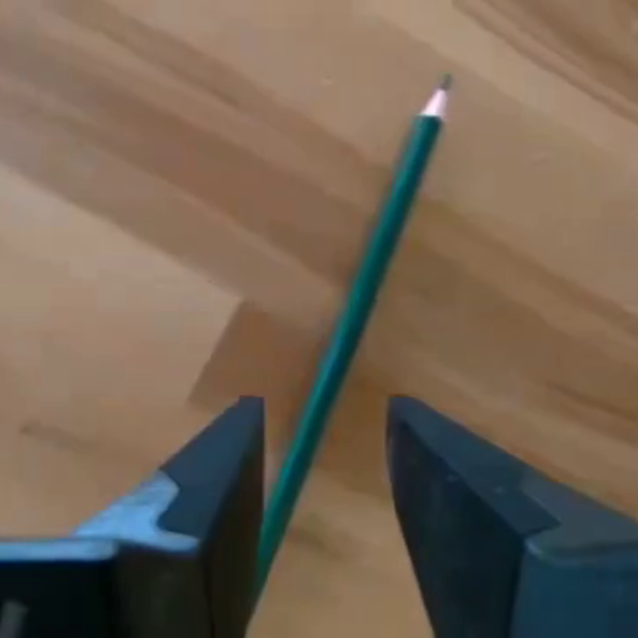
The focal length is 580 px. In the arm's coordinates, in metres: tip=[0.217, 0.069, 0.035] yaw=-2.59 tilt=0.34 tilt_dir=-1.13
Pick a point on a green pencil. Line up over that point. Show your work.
Green pencil: at (360, 303)
Spot straight below the gripper: (309, 382)
Error right in the picture ~ 0.014 m
Error up in the picture ~ 0.022 m
Picture right, in the arm's axes = (cos(yaw), sin(yaw)) = (cos(-2.59), sin(-2.59)) = (-0.852, -0.524)
Picture up, in the arm's axes = (-sin(yaw), cos(yaw)) = (0.524, -0.852)
Move = error right * picture right + error up * picture up = 0.014 * (-0.852, -0.524) + 0.022 * (0.524, -0.852) = (0.000, -0.026) m
Target = tip + move = (0.217, 0.069) + (0.000, -0.026) = (0.217, 0.043) m
Length of the move = sqrt(0.000**2 + (-0.026)**2) = 0.026 m
Lined up before the move (within 0.02 m)? 0.026 >= 0.02, so no
